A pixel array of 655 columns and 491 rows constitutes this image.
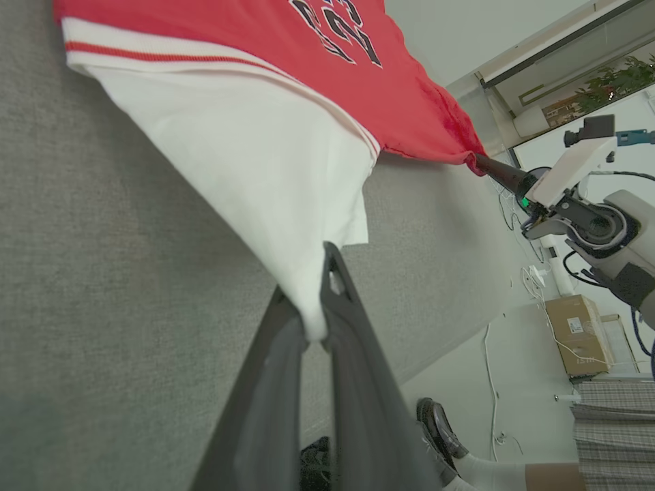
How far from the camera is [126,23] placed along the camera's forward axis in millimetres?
129

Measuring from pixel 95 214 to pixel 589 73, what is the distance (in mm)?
4898

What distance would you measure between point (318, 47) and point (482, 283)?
13.97 inches

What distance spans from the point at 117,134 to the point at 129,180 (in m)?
0.02

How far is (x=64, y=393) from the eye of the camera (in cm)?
9.8

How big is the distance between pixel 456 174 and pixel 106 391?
18.42 inches

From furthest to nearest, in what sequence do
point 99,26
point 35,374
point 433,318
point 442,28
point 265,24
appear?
point 442,28 → point 433,318 → point 265,24 → point 99,26 → point 35,374

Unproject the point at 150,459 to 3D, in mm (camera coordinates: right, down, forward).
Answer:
(-64, 78, 117)

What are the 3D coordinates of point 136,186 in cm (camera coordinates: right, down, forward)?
(-7.4, -2.3, 12.3)

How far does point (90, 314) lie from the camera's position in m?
0.11

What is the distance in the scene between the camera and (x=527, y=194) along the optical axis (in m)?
0.35

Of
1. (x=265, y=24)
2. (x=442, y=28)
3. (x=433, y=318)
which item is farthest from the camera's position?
(x=442, y=28)

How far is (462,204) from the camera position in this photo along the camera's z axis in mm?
453

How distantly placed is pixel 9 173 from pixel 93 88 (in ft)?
0.15

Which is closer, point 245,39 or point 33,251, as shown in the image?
point 33,251

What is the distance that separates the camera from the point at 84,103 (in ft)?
0.37

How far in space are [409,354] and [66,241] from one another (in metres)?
0.25

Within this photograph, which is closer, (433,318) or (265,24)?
(265,24)

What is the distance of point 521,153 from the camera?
3.45 metres

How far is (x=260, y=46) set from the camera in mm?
200

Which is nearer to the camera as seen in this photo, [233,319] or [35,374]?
[35,374]

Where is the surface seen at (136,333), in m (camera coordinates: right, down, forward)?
(-0.069, 0.032, 0.116)

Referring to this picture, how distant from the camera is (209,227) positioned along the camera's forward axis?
14.4 cm
